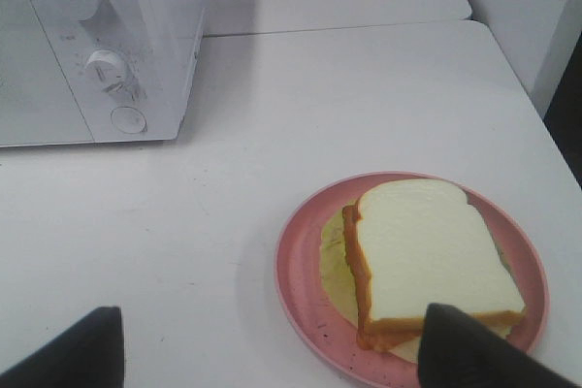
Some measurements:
Q1. Along the gripper's pointing direction, would the sandwich at column 434, row 254 lie beyond a 10 centimetres advance? Yes or no?
A1. Yes

Q2. Is the sandwich at column 434, row 254 to the gripper's left or to its right?
A2. Right

